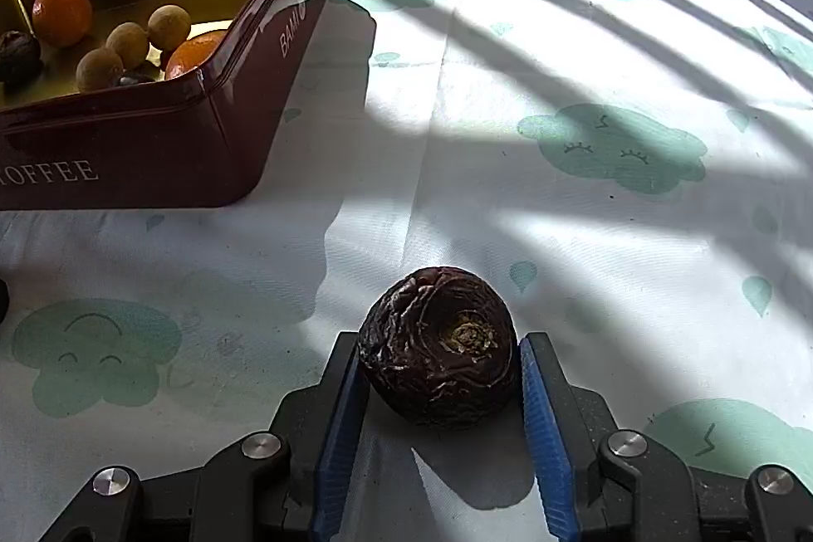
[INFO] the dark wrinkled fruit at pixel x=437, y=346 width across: 0.035 metres.
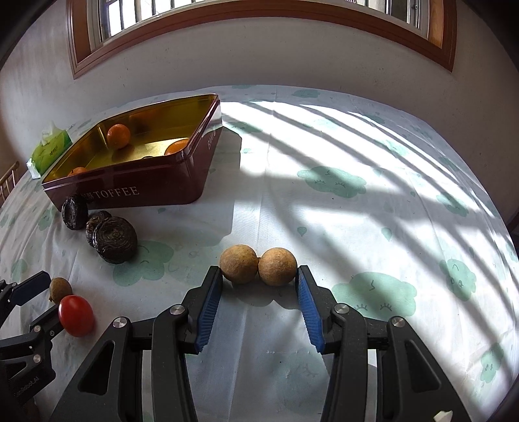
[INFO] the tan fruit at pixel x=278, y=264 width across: 0.022 metres.
